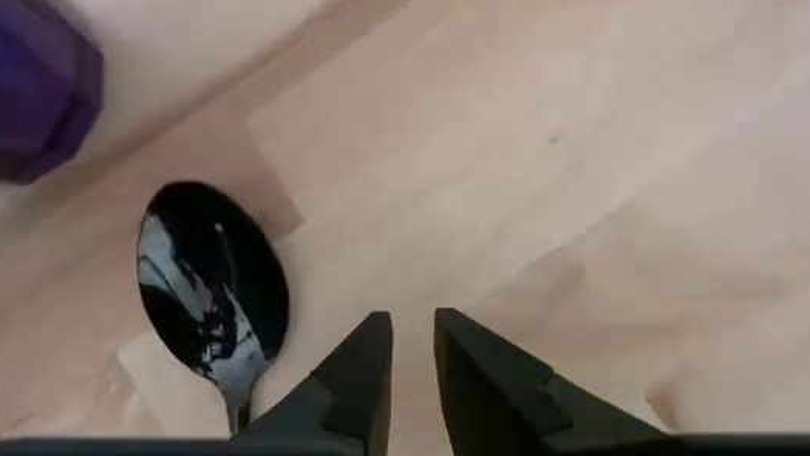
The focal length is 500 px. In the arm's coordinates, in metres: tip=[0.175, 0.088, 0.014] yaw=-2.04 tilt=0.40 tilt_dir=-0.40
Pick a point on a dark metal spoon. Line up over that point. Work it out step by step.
Dark metal spoon: at (211, 272)
Spot straight below the gripper: (406, 317)
Offset right in the picture ≈ -0.050 m
Offset up in the picture ≈ 0.013 m
Picture right, in the arm's axes = (cos(yaw), sin(yaw)) = (cos(-2.04), sin(-2.04)) = (-0.452, -0.892)
Picture up, in the arm's axes = (-sin(yaw), cos(yaw)) = (0.892, -0.452)
Move = offset right * picture right + offset up * picture up = -0.050 * (-0.452, -0.892) + 0.013 * (0.892, -0.452) = (0.034, 0.039) m
Target = tip + move = (0.175, 0.088) + (0.034, 0.039) = (0.209, 0.127) m
Length of the move = sqrt(0.034^2 + 0.039^2) = 0.052 m
Lined up to begin with (within 0.02 m)? 0.052 >= 0.02, so no
